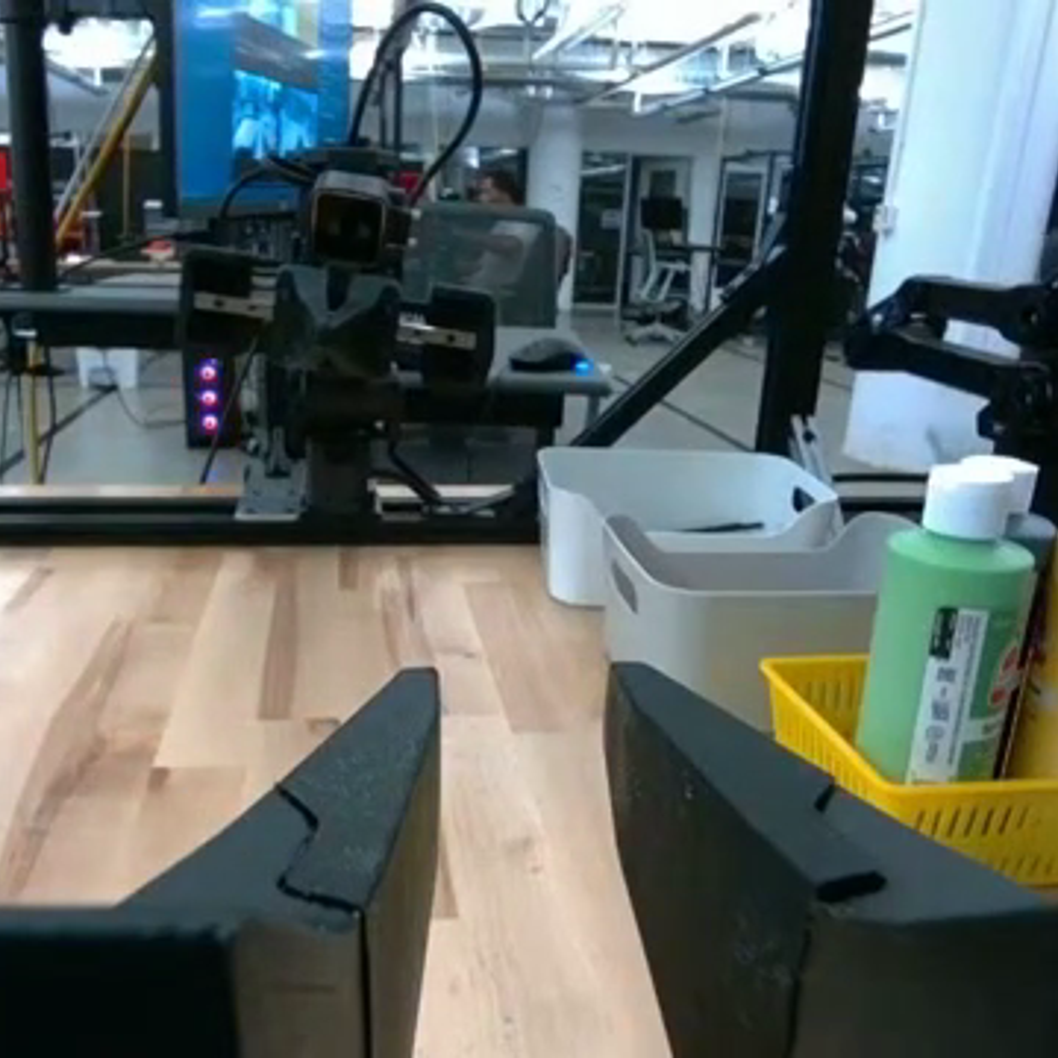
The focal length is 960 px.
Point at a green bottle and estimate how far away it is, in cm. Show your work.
Location: (962, 574)
Edge pixels: (920, 780), (978, 468)
Span in pixels = sqrt((978 - 920)^2 + (780 - 468)^2) = 317 px
Real span ≈ 11.8 cm
Depth = focal length * real span / span in pixels = 960 * 11.8 / 317 = 35.7 cm
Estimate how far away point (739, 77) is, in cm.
431.1
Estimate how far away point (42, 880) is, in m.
0.37
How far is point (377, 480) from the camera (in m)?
0.84
